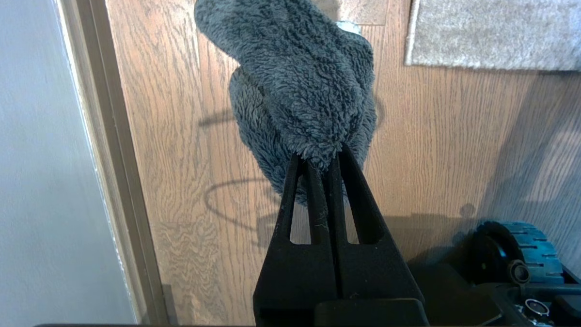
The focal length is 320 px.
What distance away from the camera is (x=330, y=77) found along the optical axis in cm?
11.9

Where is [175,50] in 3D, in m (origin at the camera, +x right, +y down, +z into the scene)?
(-0.158, -0.155, 0.435)

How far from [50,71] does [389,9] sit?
0.41 m

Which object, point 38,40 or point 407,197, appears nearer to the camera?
point 38,40

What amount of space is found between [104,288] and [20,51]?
32.7 centimetres

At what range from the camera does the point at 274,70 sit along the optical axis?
0.387ft

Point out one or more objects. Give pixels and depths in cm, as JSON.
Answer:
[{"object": "dark grey cloth", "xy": [298, 83], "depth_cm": 11.7}]

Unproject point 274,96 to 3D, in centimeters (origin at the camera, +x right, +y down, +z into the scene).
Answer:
(-0.6, -2.6, 12.2)

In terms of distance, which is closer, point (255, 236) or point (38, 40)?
point (38, 40)

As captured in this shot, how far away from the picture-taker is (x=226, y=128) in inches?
18.94

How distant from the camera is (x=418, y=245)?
56.4cm

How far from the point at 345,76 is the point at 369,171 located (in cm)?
40.7

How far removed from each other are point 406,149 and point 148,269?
0.48m

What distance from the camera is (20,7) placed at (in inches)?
12.11

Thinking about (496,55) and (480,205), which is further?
(480,205)

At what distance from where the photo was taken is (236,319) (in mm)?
644

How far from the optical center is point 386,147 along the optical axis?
19.32 inches

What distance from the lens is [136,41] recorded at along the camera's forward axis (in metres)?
0.43
